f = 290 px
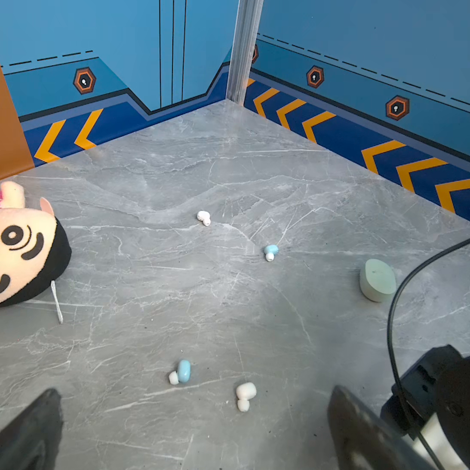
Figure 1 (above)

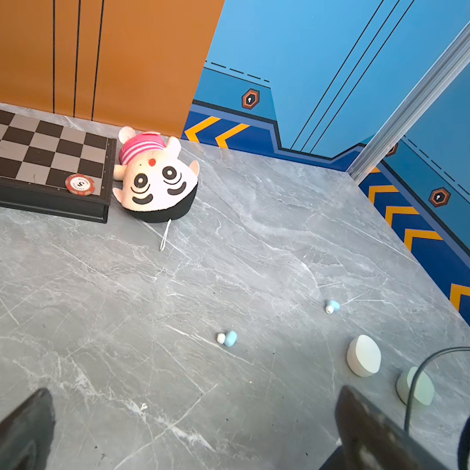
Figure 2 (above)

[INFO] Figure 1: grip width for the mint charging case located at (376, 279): 4.9 cm
